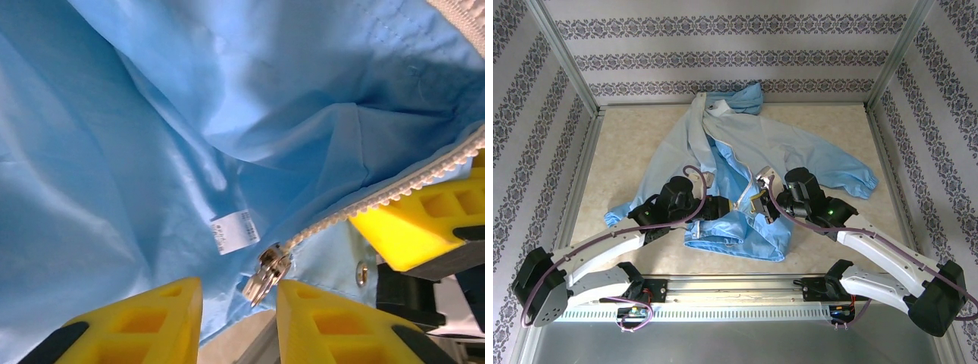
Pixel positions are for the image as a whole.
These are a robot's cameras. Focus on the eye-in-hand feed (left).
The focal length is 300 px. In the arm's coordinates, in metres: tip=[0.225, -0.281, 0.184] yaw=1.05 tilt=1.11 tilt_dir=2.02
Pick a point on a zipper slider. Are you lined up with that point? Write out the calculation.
Zipper slider: pixel (265, 273)
Going straight down, the gripper lands at: (56, 295)
Error right in the picture ≈ 0.012 m
Error up in the picture ≈ 0.007 m
Picture right, in the arm's axes = (cos(yaw), sin(yaw)) = (cos(1.05), sin(1.05)) = (0.498, 0.867)
Picture up, in the arm's axes = (-sin(yaw), cos(yaw)) = (-0.867, 0.498)
Move = error right × picture right + error up × picture up = 0.012 × (0.498, 0.867) + 0.007 × (-0.867, 0.498) = (0.000, 0.014) m
Goal = tip + move = (0.225, -0.281) + (0.000, 0.014) = (0.225, -0.267) m
Distance to move = √(0.000² + 0.014²) = 0.014 m
Lined up (within 0.02 m)? 0.014 < 0.02, so yes
